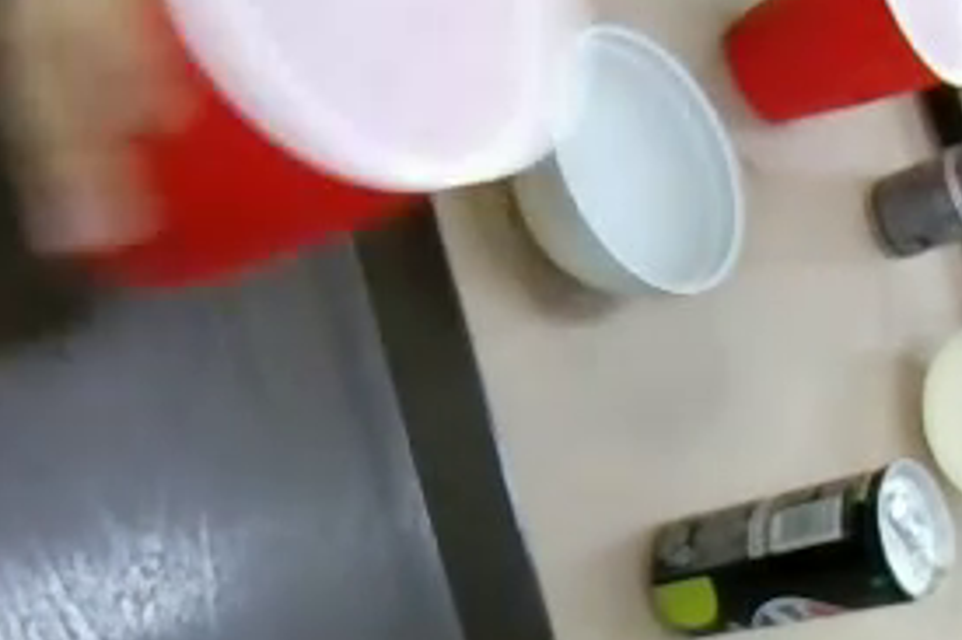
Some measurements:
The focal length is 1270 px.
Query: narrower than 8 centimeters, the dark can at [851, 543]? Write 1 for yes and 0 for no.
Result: 1
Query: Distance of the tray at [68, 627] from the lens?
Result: 36.1 centimeters
